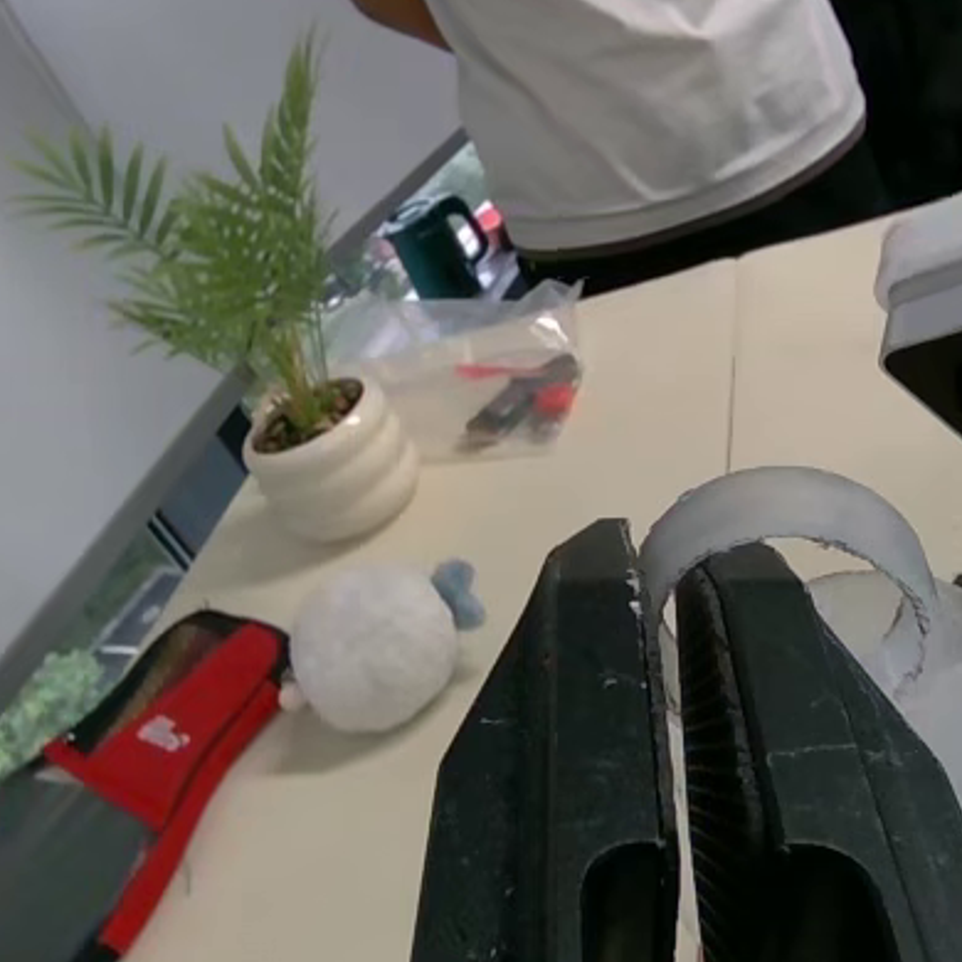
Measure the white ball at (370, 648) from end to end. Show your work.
Real size ≈ 7.5 cm
Endpoints: (304, 692), (442, 601)
Size in the image = √((442 − 304)² + (692 − 601)²) = 165 px
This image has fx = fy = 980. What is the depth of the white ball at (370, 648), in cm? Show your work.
Depth = focal length × real size ÷ size in the image = 980 × 7.5 ÷ 165 = 44.5 cm
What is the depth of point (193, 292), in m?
0.52
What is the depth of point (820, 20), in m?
0.89
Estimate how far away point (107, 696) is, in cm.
53.6
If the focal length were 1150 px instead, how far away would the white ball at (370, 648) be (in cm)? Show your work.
Depth = focal length × real size ÷ size in the image = 1150 × 7.5 ÷ 165 = 52.3 cm
